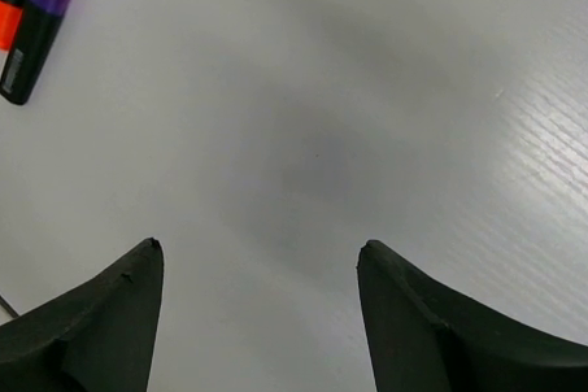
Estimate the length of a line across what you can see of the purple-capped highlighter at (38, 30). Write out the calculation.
Real size ~ 2.5 cm
Edges: (19, 23), (54, 36)
Size in the image = sqrt((54 - 19)**2 + (36 - 23)**2) = 37 px
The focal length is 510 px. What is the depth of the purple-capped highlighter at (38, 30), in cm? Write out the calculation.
Depth = focal length * real size / size in the image = 510 * 2.5 / 37 = 34.5 cm
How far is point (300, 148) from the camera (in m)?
0.29
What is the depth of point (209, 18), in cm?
30.3
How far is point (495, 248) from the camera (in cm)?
26.2
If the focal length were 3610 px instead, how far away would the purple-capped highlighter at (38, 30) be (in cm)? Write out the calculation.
Depth = focal length * real size / size in the image = 3610 * 2.5 / 37 = 243.9 cm
